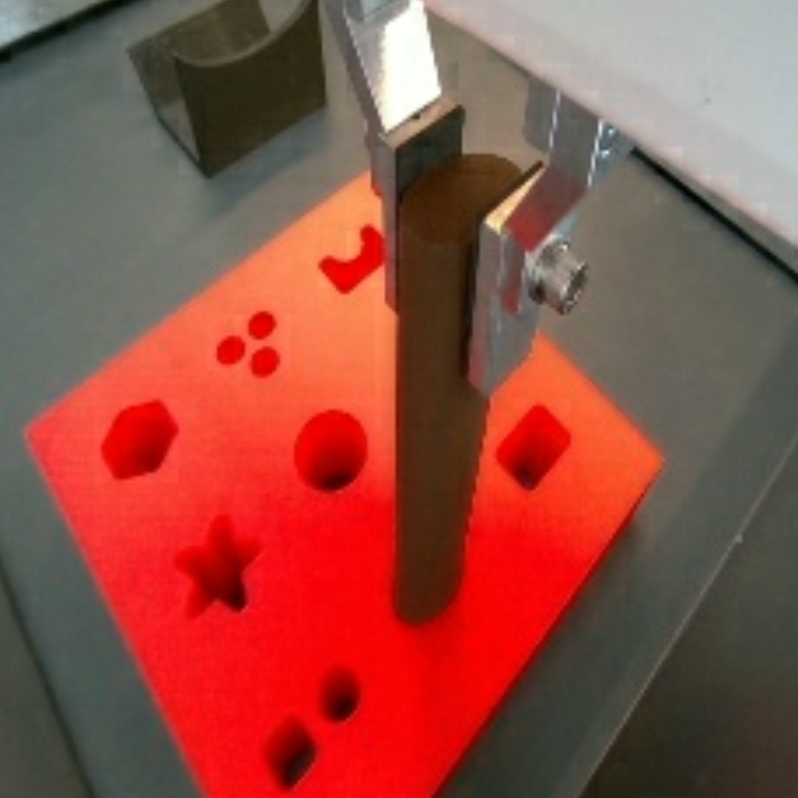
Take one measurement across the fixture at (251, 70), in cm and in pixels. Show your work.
Real size ≈ 14.6 cm
Edges: (157, 117), (320, 36)
Size in pixels = √((320 - 157)² + (117 - 36)²) = 182 px
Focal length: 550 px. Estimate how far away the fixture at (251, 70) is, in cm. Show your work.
Distance = focal length · real size / size in pixels = 550 · 14.6 / 182 = 44.1 cm
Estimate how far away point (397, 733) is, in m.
0.219
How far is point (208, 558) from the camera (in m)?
0.256
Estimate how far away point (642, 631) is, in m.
0.288
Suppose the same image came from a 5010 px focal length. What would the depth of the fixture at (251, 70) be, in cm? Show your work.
Distance = focal length · real size / size in pixels = 5010 · 14.6 / 182 = 401.9 cm
